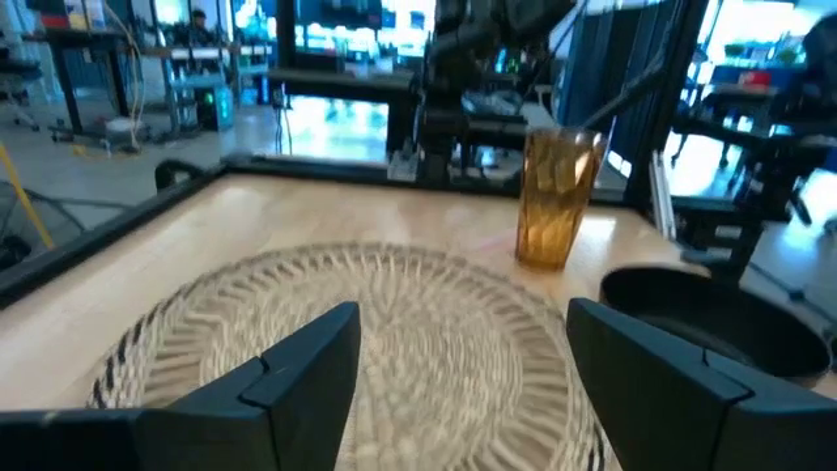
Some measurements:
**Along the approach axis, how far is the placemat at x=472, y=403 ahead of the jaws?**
Estimated 14.5 centimeters.

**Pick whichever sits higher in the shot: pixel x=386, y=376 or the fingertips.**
The fingertips are higher in the shot.

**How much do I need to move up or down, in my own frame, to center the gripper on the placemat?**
Moving 15.5 centimeters down aligns it.

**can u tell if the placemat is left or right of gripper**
Pretty sure it's right.

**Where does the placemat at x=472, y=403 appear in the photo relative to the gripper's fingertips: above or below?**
The placemat at x=472, y=403 appears below the gripper's fingertips in the photo.

